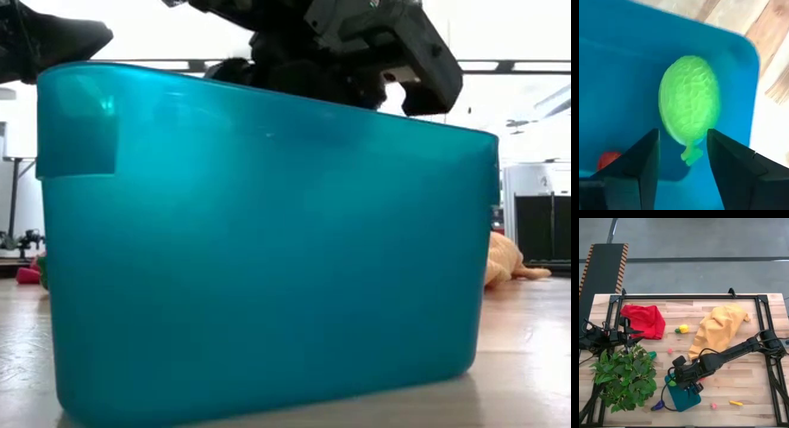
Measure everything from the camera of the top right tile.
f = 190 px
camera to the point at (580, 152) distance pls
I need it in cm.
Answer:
14.9cm
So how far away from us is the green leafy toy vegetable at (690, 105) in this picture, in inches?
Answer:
5.3in
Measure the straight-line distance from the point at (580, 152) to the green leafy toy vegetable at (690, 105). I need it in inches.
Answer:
3.9in
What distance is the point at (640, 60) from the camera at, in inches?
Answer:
6.8in
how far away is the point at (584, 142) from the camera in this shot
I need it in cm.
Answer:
15.1cm
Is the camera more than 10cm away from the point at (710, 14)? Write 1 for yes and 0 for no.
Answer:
1
